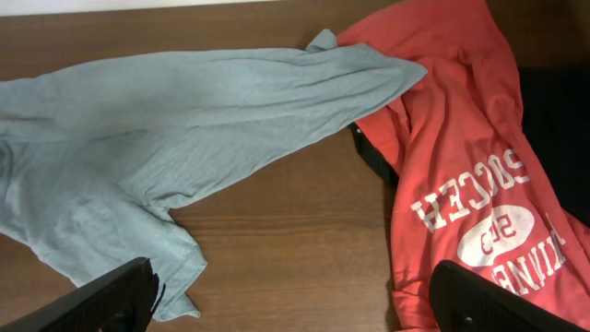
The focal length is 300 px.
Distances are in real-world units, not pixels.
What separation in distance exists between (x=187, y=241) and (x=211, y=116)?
19.2cm

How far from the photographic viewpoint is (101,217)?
42.1cm

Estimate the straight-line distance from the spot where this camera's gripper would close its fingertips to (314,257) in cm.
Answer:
32.5

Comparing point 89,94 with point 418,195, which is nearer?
point 418,195

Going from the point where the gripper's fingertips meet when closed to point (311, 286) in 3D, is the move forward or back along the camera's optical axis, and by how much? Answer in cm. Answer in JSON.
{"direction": "forward", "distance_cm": 29.9}

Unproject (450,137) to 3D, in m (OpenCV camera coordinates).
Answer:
(0.220, -0.038, 0.414)

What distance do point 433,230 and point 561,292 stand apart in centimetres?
17.9

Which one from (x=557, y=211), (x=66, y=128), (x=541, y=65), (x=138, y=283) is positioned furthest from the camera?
(x=541, y=65)

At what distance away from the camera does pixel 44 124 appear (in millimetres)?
467

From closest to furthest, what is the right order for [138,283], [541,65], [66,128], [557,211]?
[138,283]
[557,211]
[66,128]
[541,65]

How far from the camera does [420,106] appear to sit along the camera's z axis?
433mm

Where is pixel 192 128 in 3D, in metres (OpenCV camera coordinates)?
(-0.156, -0.057, 0.466)

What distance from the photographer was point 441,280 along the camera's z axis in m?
0.090

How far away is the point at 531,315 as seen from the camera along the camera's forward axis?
6.0cm

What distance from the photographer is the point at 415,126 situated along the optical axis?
42.4cm

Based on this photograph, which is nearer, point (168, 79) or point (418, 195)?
point (418, 195)

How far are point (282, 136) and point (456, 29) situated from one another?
1.166 ft

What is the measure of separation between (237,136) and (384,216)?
9.73 inches

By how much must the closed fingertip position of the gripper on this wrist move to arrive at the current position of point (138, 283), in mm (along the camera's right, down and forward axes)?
(-44, -1, -9)

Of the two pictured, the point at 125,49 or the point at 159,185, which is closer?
the point at 159,185

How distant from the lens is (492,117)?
1.447ft

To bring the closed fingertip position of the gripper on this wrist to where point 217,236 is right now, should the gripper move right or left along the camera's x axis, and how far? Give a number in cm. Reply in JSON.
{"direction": "left", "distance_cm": 10.4}

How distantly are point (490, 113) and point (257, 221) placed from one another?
1.242ft

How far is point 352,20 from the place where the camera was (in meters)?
0.536

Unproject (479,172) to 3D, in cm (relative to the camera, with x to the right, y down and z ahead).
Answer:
(25.7, 1.0, 40.8)

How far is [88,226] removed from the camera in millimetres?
416

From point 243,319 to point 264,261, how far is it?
2.96 inches
